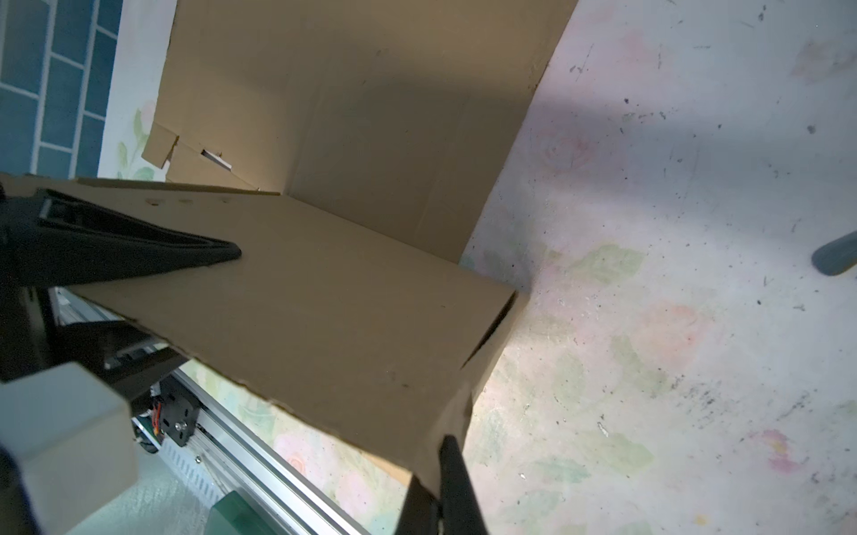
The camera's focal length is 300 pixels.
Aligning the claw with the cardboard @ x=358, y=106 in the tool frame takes 7.4cm to the left and 9.6cm up.
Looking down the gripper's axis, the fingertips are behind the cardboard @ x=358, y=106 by 28.5cm.
